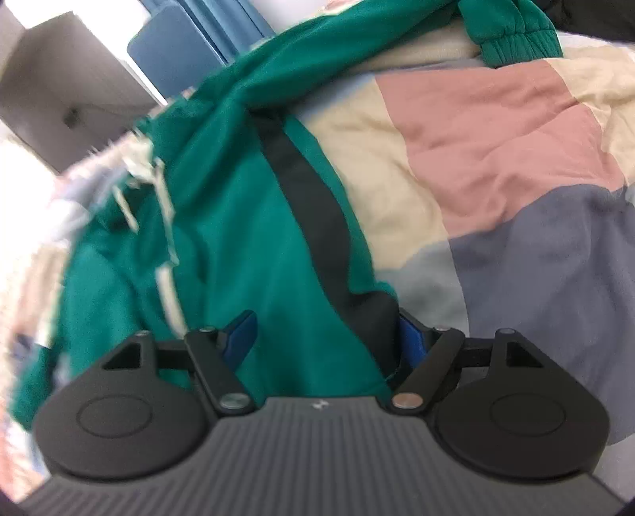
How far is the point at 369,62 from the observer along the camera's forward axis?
0.281 metres

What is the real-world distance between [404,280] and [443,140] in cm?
12.4

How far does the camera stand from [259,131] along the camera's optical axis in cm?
29.9

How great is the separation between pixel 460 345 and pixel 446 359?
0.011 metres

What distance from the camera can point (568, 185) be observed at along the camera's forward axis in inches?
4.86

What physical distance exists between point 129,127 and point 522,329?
5.742 feet

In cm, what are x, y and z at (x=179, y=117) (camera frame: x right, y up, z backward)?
(-21.8, 19.5, -37.2)

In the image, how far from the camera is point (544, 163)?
0.141m

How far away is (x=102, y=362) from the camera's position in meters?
0.061

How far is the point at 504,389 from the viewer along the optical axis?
53 millimetres

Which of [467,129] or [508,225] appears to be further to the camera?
[467,129]

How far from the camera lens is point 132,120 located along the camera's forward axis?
1.217m

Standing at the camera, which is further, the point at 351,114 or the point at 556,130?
the point at 351,114

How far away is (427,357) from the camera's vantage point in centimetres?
7.5

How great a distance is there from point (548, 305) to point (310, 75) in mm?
299

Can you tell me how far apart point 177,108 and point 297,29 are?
217 mm

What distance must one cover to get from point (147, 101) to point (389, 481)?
1669mm

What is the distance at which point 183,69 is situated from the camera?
1106 mm

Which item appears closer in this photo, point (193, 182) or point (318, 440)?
point (318, 440)

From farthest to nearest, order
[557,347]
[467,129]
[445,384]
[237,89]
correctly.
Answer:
[237,89] → [467,129] → [557,347] → [445,384]

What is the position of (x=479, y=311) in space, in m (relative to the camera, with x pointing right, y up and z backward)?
(0.079, -0.033, -0.134)

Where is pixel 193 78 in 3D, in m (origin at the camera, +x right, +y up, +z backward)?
(-0.635, 0.823, -1.154)

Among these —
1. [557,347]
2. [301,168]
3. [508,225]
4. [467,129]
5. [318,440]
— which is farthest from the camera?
[301,168]
